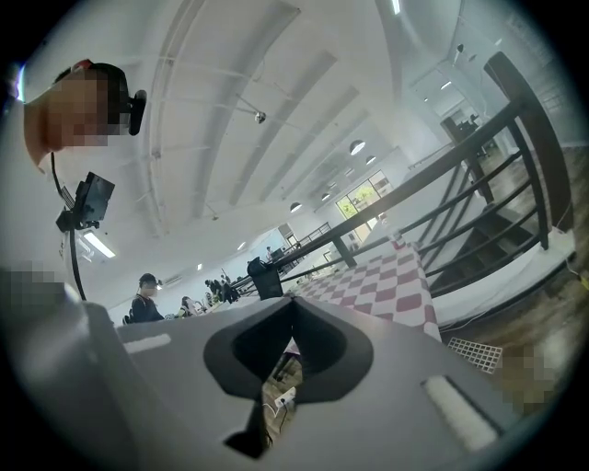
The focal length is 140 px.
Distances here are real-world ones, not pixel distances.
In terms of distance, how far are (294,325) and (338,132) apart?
18.920 ft

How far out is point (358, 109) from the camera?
348.8cm

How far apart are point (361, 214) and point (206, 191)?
4.244 meters

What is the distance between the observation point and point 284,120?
9.961ft

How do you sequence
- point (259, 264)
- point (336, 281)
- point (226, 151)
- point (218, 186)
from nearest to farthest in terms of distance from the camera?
point (336, 281)
point (259, 264)
point (226, 151)
point (218, 186)

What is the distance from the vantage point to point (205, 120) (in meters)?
2.024

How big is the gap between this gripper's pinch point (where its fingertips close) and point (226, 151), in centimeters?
397.4

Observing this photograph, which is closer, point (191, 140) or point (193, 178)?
point (191, 140)

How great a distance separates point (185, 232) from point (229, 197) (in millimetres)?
2096

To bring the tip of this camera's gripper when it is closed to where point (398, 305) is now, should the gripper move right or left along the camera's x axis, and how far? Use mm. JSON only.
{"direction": "right", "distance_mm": 345}

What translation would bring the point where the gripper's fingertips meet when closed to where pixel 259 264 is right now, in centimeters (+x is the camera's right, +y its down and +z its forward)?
(-40.1, 30.5, 140.4)

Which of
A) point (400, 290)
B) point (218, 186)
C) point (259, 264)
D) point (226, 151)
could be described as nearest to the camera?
point (400, 290)

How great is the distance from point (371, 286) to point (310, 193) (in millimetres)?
6112

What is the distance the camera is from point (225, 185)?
13.223ft

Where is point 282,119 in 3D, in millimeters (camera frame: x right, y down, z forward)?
(-323, -2940, 3016)

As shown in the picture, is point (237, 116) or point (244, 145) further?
point (244, 145)

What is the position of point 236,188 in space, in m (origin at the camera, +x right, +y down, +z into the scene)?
(-2.032, -1.523, 4.439)

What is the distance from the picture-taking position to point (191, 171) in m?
2.869

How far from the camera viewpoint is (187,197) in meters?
3.428

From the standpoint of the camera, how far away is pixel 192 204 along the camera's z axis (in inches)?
149.92

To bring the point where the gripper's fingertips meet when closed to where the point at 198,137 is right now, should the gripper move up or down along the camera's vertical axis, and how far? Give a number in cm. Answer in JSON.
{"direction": "up", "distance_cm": 206.5}

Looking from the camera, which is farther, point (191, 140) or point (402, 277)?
point (191, 140)

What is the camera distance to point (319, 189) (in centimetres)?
626.0

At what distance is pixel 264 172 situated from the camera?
4.504m

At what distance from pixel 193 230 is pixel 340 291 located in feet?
17.972

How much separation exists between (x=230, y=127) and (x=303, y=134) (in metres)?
2.262

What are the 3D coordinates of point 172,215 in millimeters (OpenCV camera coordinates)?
(-3844, -527, 3514)
